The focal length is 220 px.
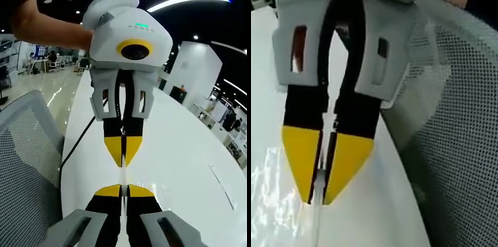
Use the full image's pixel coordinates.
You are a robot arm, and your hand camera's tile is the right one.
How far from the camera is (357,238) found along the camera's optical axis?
0.210 metres

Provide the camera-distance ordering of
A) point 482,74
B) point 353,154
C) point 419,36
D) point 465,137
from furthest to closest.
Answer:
point 419,36
point 465,137
point 482,74
point 353,154

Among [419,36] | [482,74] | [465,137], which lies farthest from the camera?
[419,36]

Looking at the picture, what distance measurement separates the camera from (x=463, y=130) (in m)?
0.235

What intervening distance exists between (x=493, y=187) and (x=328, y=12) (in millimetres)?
215

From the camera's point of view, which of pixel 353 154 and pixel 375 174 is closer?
pixel 353 154

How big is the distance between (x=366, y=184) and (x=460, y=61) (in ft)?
0.587

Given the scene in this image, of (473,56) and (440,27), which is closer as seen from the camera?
(473,56)

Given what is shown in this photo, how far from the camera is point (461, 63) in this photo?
0.227m

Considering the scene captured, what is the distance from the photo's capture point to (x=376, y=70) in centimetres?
12.1

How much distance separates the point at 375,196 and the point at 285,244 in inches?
4.54

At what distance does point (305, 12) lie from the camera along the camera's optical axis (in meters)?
0.103

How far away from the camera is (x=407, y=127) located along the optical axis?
302 mm

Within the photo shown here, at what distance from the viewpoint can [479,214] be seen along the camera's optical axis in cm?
20.9

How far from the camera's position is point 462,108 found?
234mm

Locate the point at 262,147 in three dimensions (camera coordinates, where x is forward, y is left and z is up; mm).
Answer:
(272, 155, -32)

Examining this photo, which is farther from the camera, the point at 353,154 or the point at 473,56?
the point at 473,56

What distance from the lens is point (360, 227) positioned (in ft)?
0.714

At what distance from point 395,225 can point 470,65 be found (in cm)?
19.1

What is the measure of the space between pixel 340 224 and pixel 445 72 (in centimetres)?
21.0

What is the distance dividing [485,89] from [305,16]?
0.609 ft

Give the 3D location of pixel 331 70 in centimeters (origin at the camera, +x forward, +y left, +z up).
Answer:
(36.9, 7.2, 9.3)

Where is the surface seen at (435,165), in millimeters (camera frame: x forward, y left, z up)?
(267, -79, -50)
